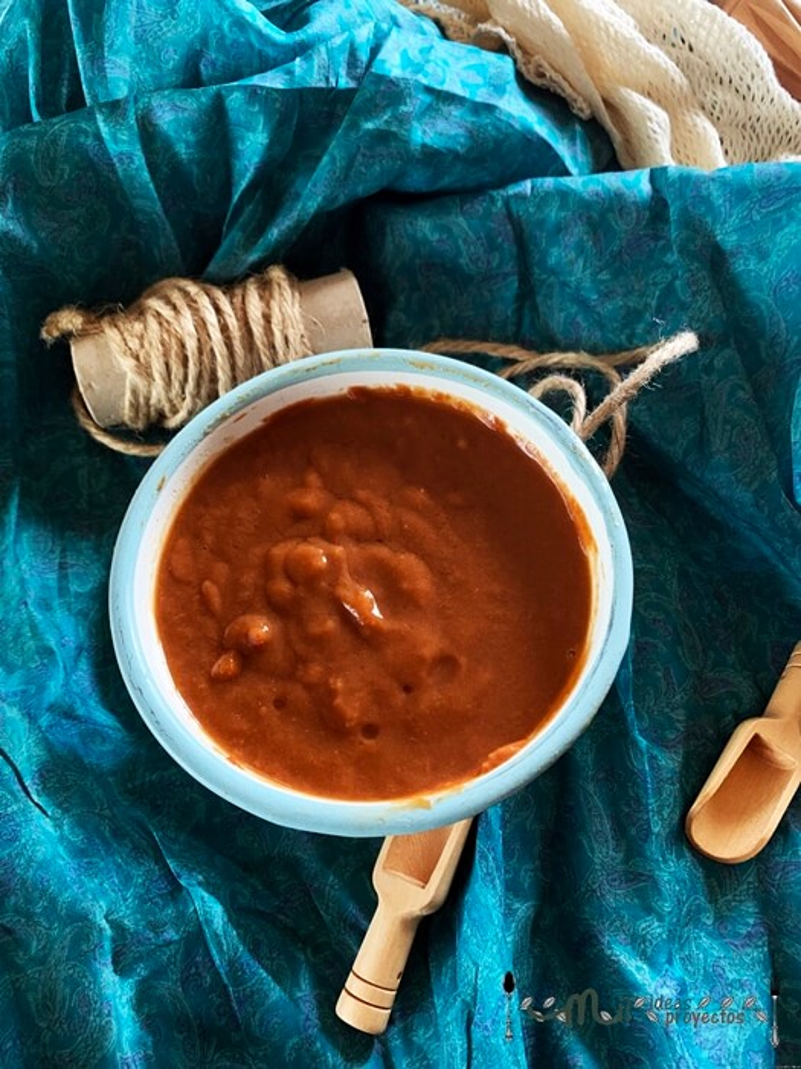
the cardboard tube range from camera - 43.4 cm.
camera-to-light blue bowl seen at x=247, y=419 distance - 41.3 cm.
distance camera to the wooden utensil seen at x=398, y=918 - 40.8 cm.
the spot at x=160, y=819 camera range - 42.4 cm.
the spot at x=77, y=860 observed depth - 41.1 cm.
